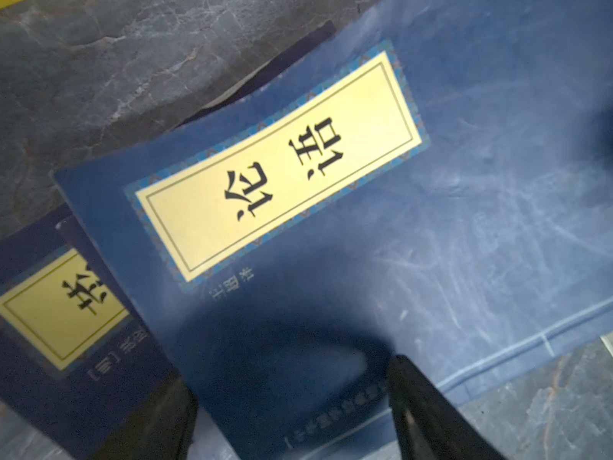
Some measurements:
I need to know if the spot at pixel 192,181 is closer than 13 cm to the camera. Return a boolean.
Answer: true
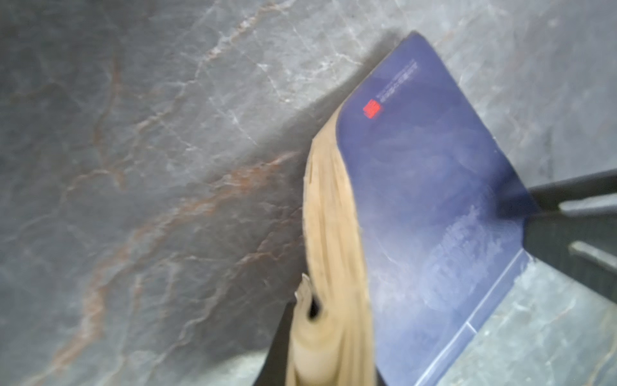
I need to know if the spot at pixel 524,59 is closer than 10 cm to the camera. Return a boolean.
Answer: false
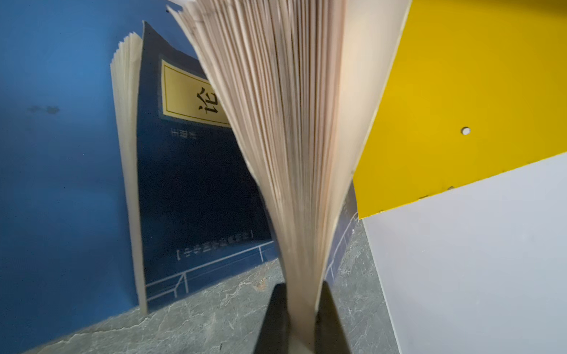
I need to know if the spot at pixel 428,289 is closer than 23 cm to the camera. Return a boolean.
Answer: false
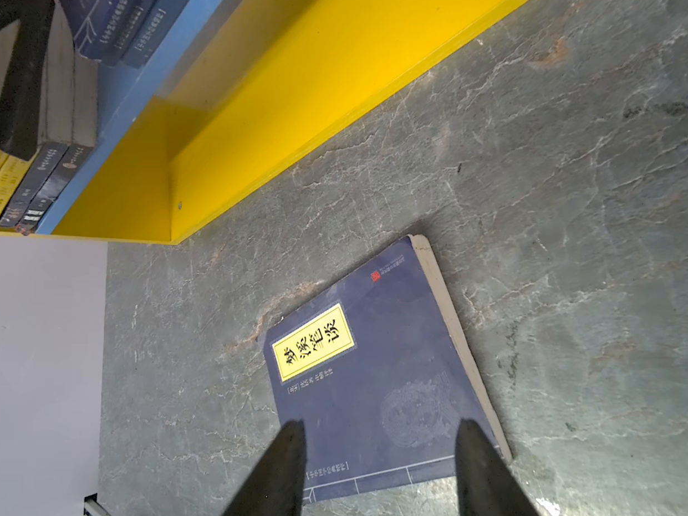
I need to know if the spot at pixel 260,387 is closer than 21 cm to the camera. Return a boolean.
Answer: false
